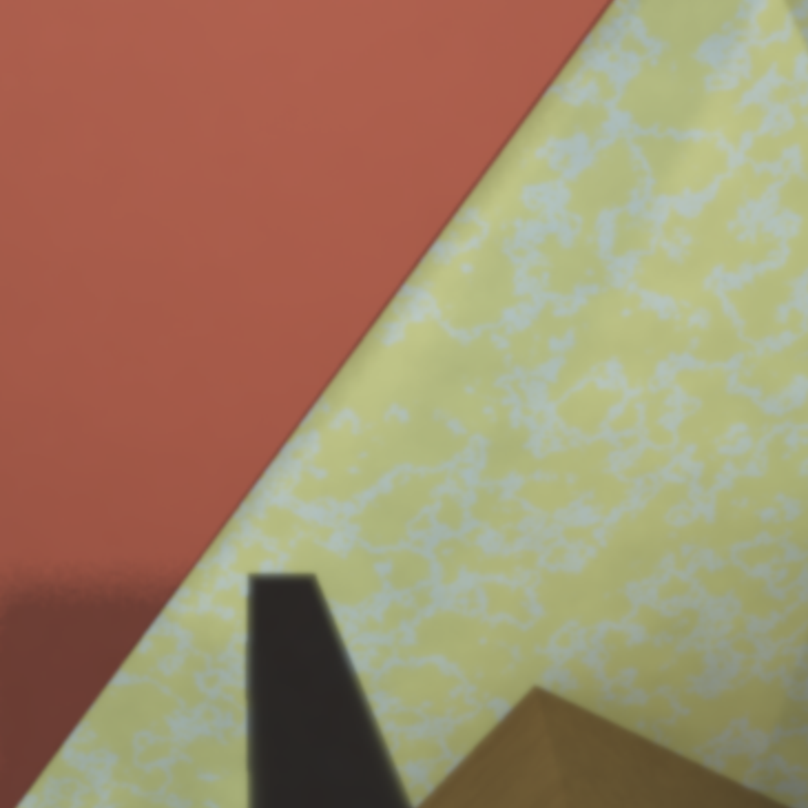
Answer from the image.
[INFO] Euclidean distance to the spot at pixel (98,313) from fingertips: 0.220 m
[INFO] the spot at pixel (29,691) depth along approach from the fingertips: 0.203 m
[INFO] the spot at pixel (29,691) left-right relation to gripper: left
